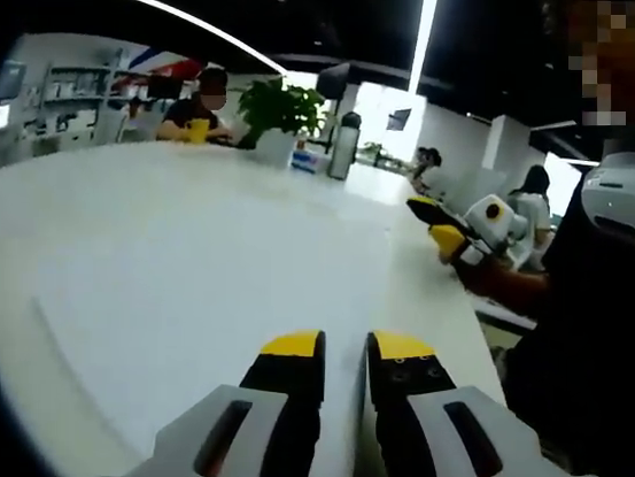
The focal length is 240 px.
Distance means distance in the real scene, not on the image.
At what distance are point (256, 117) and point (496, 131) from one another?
5346 millimetres

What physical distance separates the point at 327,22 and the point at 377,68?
1748mm

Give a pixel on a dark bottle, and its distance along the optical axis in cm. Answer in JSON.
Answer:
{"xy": [343, 145], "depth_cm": 75.4}

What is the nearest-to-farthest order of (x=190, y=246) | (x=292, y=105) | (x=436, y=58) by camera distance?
(x=190, y=246)
(x=292, y=105)
(x=436, y=58)

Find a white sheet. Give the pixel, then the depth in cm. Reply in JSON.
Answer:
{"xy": [193, 283], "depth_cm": 16.7}

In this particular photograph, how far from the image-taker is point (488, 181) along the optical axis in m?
1.04

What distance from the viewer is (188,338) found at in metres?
0.12

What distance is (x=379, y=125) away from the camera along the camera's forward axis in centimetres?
500.1

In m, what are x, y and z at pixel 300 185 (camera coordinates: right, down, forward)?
(-0.042, -0.126, 0.572)

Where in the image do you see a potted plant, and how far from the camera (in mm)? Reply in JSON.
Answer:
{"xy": [280, 105], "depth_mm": 705}

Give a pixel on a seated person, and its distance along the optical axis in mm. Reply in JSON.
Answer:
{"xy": [200, 105], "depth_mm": 1016}

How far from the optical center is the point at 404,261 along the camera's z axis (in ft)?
0.96

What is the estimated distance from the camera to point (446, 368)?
135 millimetres

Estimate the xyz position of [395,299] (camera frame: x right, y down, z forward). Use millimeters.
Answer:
(70, 56, 209)

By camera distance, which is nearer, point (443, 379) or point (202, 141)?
point (443, 379)

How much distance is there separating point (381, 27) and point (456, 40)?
1.15 metres

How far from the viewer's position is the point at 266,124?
0.73 meters

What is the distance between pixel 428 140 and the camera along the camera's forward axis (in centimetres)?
477.3

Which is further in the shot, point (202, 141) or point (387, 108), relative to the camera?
point (387, 108)

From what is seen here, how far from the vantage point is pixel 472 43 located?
6.549ft

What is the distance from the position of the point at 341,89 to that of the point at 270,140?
4.723 ft
